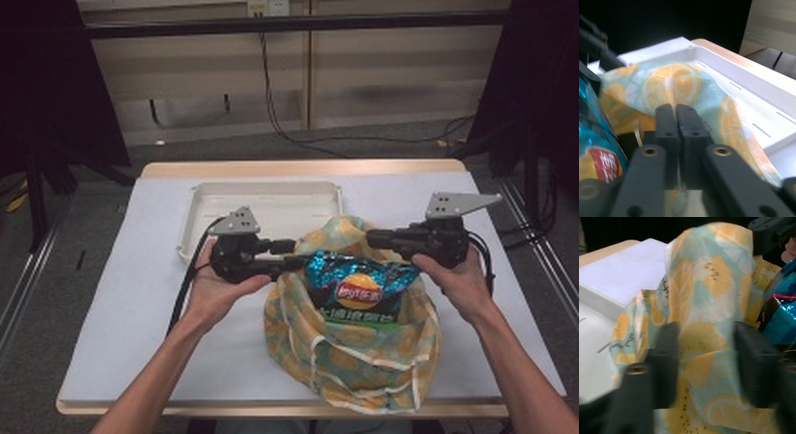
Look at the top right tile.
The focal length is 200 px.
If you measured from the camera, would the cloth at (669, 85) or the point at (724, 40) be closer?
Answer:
cloth at (669, 85)
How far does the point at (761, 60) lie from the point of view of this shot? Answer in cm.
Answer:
192.2
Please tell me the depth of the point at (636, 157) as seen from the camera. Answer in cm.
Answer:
6.3
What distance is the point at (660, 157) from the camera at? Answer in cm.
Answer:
6.4
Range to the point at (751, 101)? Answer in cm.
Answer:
38.2
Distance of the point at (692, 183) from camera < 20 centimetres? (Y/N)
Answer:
Y
